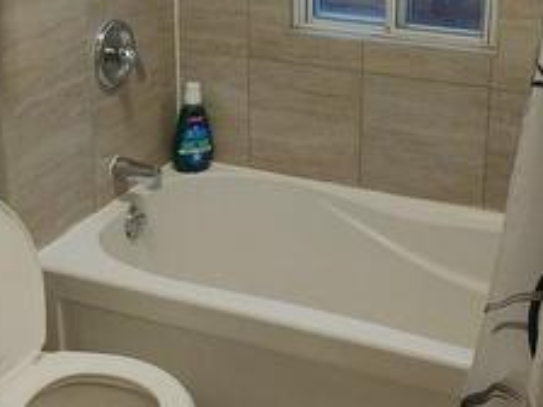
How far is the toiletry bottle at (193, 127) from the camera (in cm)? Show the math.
Edge pixels: (193, 80), (192, 173)
Physical size ≈ 28.9 cm
Size in the image = √((193 - 192)² + (173 - 80)²) = 93 px
Focal length ≈ 980 px
Distance = focal length × physical size / size in the image = 980 × 28.9 / 93 = 304.5 cm
